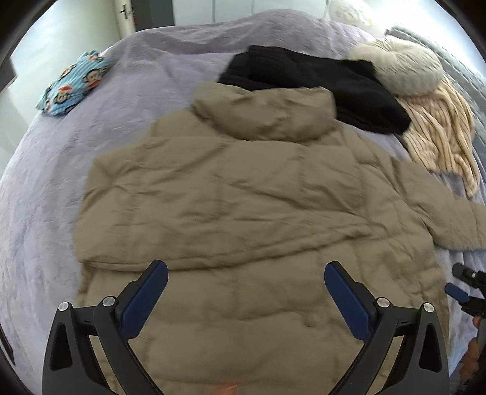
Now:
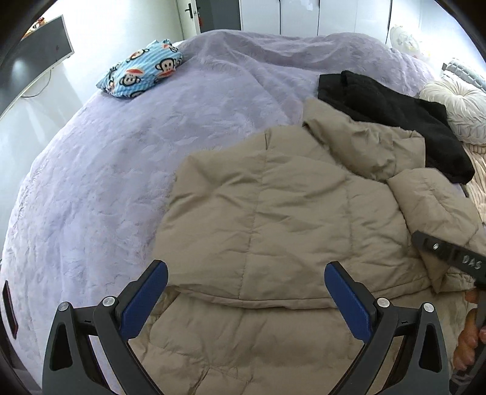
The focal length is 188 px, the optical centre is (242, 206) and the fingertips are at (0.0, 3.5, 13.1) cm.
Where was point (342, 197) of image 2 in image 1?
[213, 164]
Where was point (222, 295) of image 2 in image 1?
[116, 262]
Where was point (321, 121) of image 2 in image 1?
[202, 99]
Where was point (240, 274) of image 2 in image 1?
[124, 243]
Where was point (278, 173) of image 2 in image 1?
[156, 156]
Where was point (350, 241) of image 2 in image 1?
[217, 201]
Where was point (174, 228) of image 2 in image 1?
[84, 218]
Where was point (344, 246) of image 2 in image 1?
[210, 207]
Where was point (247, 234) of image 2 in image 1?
[129, 211]
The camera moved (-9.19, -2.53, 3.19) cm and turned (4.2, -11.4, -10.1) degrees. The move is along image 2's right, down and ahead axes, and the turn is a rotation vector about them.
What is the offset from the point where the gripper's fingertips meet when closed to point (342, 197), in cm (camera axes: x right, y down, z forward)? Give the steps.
Match in image 1: (213, 164)
Lens distortion: too large to triangulate
Estimated depth ≈ 18.7 cm
Right of the camera ≈ 11.1 cm
Down from the camera ≈ -1.0 cm
Offset = (right, down, depth) − fingertips = (11.1, -1.0, 18.7) − (0.0, 3.5, 13.1) = (11.1, -4.5, 5.6) cm
If I closed now, would that point be between the fingertips? no
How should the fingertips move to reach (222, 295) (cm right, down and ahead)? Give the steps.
Match in image 1: (116, 262)
Lens distortion: too large to triangulate
Estimated depth ≈ 14.6 cm
Right of the camera ≈ -1.7 cm
Down from the camera ≈ 7.5 cm
Offset = (right, down, depth) − fingertips = (-1.7, 7.5, 14.6) − (0.0, 3.5, 13.1) = (-1.7, 4.0, 1.5) cm
If I closed now, would that point be between the fingertips? no
